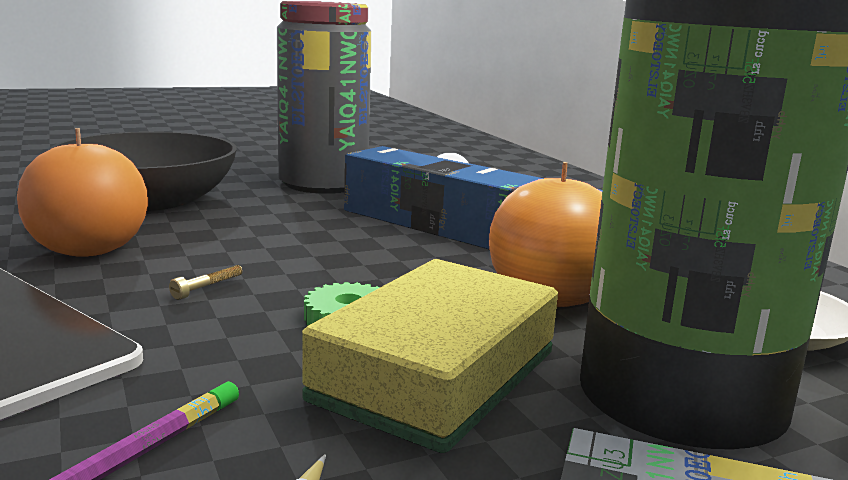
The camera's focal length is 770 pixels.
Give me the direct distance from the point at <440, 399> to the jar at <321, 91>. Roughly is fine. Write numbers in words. thirty-seven centimetres
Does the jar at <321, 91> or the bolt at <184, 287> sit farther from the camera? the jar
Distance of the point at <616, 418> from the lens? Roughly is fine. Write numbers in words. thirty-one centimetres
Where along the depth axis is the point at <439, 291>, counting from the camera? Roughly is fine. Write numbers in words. thirty-five centimetres
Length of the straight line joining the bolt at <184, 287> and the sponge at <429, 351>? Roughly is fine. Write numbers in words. seventeen centimetres
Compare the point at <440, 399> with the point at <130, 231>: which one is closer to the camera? the point at <440, 399>
